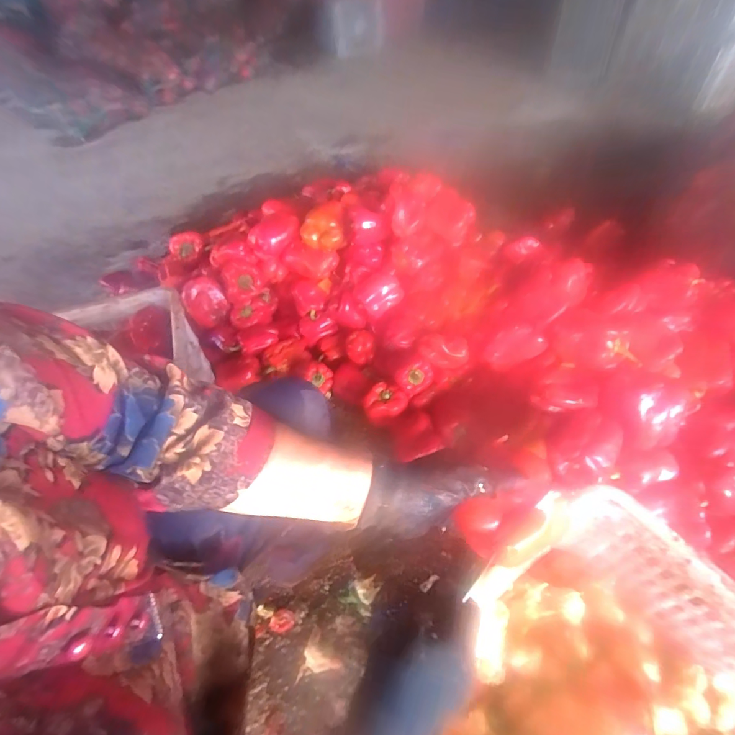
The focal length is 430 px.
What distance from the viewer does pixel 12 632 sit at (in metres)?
0.16

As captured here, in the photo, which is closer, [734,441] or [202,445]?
[202,445]

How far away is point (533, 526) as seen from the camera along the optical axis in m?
0.36

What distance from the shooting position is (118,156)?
178.1 centimetres

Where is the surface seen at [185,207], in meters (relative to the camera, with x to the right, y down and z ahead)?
(-0.683, -0.599, 1.596)

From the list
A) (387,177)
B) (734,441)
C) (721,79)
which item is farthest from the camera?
(721,79)

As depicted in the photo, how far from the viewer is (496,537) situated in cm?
36.7

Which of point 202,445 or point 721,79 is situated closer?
point 202,445

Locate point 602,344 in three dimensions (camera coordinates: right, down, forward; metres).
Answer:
(0.393, -0.038, 0.711)

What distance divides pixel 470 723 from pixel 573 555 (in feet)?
0.81

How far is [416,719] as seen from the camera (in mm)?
277

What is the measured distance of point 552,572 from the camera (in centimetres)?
60.7

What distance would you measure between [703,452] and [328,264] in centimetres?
80.3

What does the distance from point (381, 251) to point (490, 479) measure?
670mm

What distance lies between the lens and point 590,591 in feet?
1.88

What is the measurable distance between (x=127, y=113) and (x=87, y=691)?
271.5 cm

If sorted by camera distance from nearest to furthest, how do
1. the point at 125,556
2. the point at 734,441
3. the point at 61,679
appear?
the point at 61,679 < the point at 125,556 < the point at 734,441

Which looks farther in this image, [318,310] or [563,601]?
[318,310]

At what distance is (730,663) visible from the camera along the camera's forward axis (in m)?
0.46

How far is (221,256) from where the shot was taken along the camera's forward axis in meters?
1.01

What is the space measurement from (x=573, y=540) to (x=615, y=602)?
0.09 meters

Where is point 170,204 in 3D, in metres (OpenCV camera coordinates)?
(-0.753, -0.622, 1.626)

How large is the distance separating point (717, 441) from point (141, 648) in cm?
86.3
